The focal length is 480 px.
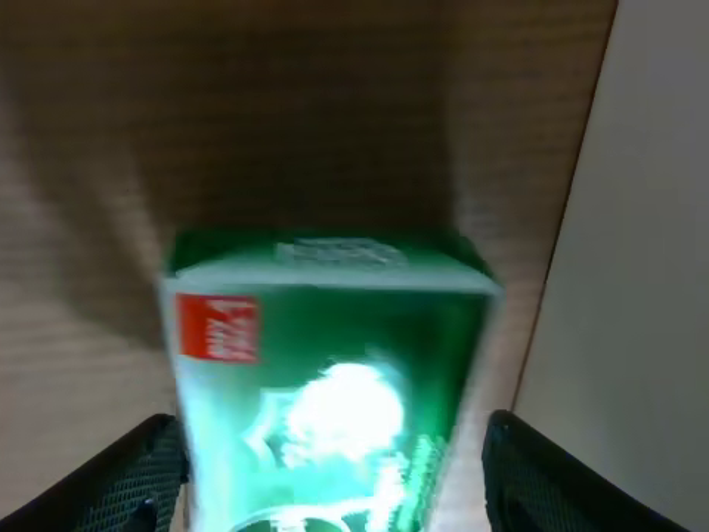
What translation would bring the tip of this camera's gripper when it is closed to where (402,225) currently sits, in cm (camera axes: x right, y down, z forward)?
(1.7, -4.2, 0.3)

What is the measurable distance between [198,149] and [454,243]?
0.053m

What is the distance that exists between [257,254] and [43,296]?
49 mm

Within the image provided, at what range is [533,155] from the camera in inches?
3.76

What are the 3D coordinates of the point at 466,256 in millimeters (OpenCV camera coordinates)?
(22, -2, 100)

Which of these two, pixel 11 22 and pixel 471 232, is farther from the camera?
pixel 471 232

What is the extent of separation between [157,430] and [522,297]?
0.082 meters

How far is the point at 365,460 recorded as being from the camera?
0.084 m

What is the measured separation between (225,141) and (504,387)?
9.1 cm

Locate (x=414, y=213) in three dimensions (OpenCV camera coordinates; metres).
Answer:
(0.012, -0.010, 0.097)

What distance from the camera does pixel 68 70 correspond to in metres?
0.074

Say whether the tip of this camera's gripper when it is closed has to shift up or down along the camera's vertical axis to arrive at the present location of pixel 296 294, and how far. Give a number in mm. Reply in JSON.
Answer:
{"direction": "up", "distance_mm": 30}

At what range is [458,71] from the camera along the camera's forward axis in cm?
8.5

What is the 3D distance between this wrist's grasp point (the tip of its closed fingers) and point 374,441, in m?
0.017

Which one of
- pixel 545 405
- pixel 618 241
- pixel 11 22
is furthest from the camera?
pixel 545 405

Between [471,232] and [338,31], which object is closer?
[338,31]

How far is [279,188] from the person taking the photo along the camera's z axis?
0.295ft

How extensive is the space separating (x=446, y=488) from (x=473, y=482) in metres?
0.061

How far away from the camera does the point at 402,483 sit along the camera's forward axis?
8.8cm

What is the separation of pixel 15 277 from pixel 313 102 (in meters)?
0.067

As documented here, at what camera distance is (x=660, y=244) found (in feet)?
0.266

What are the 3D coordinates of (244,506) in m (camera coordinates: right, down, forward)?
(-0.020, 0.044, 0.086)

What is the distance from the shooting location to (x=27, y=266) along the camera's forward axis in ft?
0.289

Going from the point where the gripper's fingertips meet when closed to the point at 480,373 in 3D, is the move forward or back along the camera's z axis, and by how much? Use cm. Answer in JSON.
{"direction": "forward", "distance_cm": 2.7}

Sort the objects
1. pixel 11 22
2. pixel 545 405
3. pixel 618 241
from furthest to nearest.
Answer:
1. pixel 545 405
2. pixel 618 241
3. pixel 11 22

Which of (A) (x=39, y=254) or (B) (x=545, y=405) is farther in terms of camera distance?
(B) (x=545, y=405)

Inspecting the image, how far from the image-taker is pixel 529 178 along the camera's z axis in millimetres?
98
